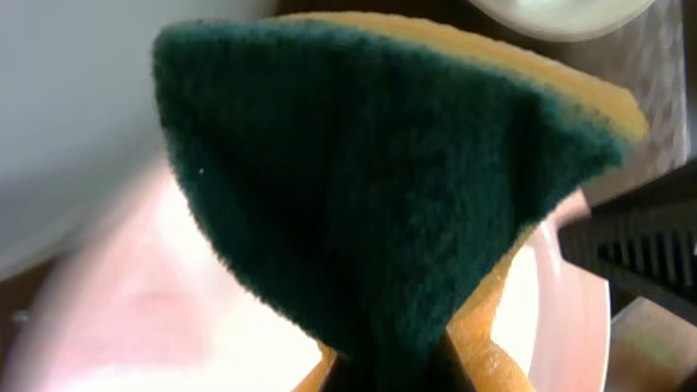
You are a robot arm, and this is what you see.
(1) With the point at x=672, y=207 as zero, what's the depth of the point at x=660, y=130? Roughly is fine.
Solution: Around 0.10 metres, I think.
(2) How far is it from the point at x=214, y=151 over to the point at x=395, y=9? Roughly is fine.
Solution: 0.11 metres
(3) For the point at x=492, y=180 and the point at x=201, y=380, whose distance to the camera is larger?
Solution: The point at x=201, y=380 lies farther out.
